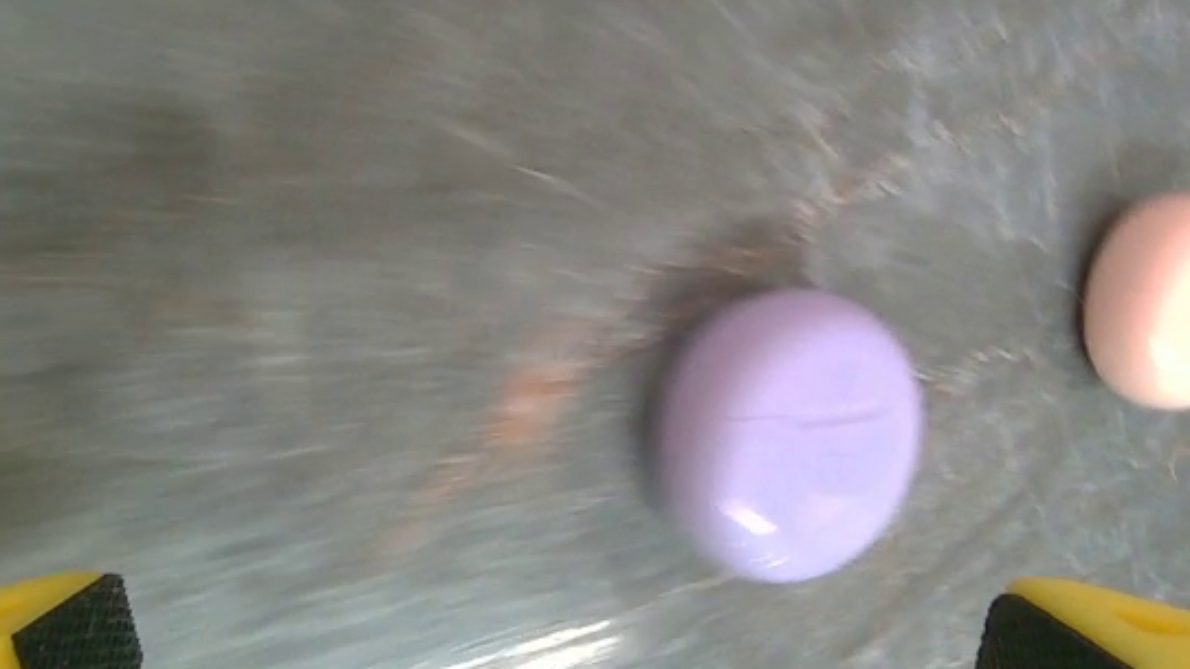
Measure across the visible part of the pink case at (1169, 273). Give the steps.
True size ≈ 4.8 cm
Opposite edges: (1169, 194), (1169, 410)
Size in the image = 410 − 194 = 216 px
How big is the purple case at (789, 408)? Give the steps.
True size ≈ 4.8 cm
Opposite edges: (789, 289), (789, 582)
Size in the image = 582 − 289 = 293 px
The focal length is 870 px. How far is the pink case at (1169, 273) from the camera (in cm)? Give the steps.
Distance = focal length × true size / size in the image = 870 × 4.8 / 216 = 19.3 cm
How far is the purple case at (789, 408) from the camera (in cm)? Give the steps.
Distance = focal length × true size / size in the image = 870 × 4.8 / 293 = 14.3 cm
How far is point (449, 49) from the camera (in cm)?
12.3
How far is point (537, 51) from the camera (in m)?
0.129
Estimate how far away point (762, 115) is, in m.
0.150
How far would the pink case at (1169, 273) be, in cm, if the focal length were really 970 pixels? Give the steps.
Distance = focal length × true size / size in the image = 970 × 4.8 / 216 = 21.6 cm
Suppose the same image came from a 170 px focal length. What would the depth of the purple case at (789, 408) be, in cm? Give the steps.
Distance = focal length × true size / size in the image = 170 × 4.8 / 293 = 2.8 cm
